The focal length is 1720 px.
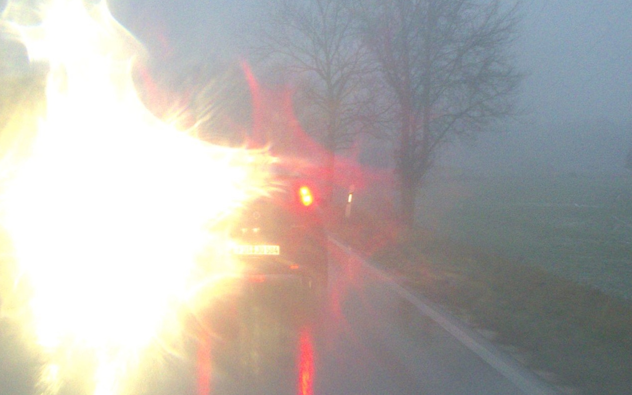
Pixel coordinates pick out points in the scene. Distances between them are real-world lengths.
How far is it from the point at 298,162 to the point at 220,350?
2.23 meters

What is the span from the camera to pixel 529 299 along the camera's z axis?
18.1 meters

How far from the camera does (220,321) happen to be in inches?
734

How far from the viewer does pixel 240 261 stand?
61.4ft

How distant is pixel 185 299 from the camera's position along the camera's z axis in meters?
18.6

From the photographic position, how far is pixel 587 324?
15609mm

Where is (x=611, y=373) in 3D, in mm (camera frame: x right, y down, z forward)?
(2014, 1191, 11778)

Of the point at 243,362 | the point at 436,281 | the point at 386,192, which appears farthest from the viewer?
the point at 386,192

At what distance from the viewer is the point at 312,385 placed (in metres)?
18.7

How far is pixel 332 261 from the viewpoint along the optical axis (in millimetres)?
18667

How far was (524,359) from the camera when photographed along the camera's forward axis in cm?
1377

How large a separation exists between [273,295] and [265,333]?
415mm

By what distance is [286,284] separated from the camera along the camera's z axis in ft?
61.5

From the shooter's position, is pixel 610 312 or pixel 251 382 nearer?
pixel 610 312

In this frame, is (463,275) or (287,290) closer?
(287,290)

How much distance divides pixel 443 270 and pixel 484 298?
143 inches

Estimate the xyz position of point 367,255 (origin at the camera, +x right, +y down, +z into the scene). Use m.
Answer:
(0.56, 0.63, 18.73)

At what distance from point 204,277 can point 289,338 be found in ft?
3.74

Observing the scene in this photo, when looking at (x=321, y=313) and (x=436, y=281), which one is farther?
(x=436, y=281)

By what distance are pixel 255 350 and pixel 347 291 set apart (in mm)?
1187

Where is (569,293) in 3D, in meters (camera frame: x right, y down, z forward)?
(2.77, 1.04, 18.89)

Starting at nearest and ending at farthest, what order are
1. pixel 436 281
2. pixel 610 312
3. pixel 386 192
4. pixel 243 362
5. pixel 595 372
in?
1. pixel 595 372
2. pixel 610 312
3. pixel 243 362
4. pixel 436 281
5. pixel 386 192

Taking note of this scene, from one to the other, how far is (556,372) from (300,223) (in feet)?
20.7
